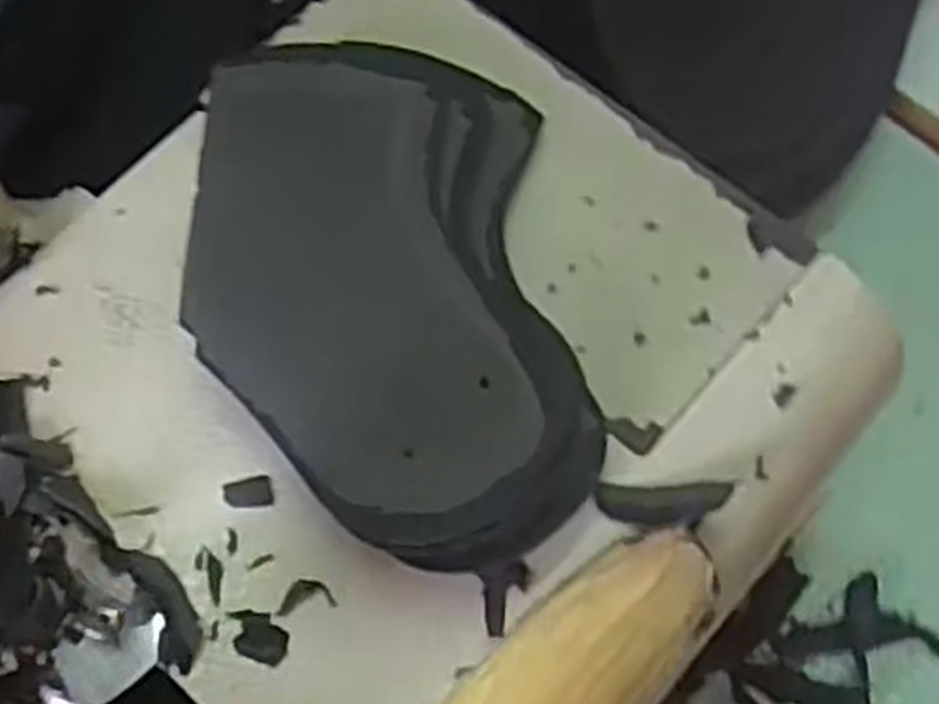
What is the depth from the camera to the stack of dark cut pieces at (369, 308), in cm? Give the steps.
Edge pixels: (392, 47), (395, 556)
True span across the line of sight ≈ 14.2 cm
Span in the image = √((395 - 392)² + (556 - 47)²) = 509 px
Focal length ≈ 1100 px
Distance = focal length · true span / span in the image = 1100 · 14.2 / 509 = 30.7 cm
